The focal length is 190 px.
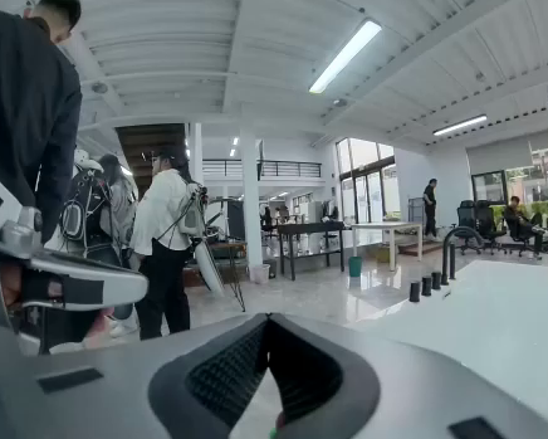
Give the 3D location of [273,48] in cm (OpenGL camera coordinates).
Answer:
(0.3, 201.6, -179.9)

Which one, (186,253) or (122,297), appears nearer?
(122,297)

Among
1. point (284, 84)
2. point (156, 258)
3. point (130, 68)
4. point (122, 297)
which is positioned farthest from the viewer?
point (284, 84)

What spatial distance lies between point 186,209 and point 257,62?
2.13m

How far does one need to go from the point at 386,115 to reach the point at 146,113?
434.0 cm

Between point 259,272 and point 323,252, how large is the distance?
1.11m

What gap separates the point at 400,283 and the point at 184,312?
257.1cm

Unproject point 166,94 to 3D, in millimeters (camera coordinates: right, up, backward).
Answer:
(-1647, 1933, -2391)

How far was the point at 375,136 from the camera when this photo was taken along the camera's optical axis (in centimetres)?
383.4

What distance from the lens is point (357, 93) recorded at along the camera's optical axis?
2.50 meters

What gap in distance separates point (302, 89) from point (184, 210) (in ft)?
8.46

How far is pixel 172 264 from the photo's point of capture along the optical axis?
1.15m

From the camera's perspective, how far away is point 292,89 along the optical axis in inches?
103.18

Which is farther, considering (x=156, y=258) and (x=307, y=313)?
(x=307, y=313)

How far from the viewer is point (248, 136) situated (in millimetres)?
2948

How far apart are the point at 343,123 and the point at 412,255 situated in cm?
310.9

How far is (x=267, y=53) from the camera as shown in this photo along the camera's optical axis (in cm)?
187.5

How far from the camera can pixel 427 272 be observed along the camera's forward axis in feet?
8.01

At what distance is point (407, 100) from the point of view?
2610 mm

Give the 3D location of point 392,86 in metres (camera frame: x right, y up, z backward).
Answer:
(1.854, 2.074, -2.333)

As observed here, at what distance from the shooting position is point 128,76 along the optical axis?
1675 millimetres

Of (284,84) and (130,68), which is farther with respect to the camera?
(284,84)

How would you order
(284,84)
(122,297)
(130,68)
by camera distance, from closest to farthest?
(122,297), (130,68), (284,84)
